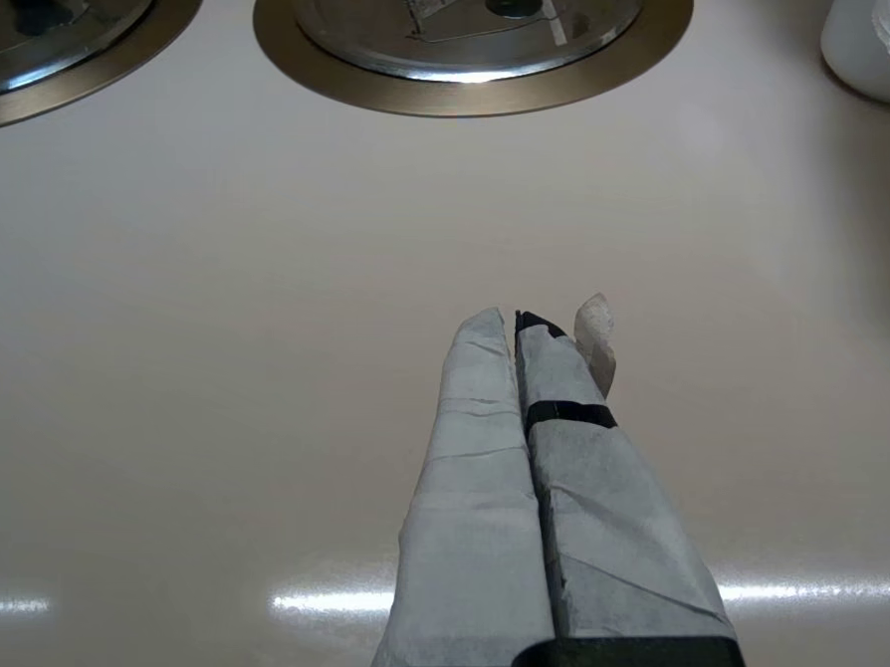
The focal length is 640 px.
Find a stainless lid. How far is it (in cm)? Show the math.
Location: (441, 41)
Edges: (314, 41), (611, 41)
Apparent size = 611 - 314 = 297 px
Physical size: about 19.4 cm
Depth = focal length * physical size / apparent size = 640 * 19.4 / 297 = 41.8 cm
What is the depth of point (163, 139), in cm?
37.9
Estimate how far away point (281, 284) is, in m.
0.31
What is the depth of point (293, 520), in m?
0.23
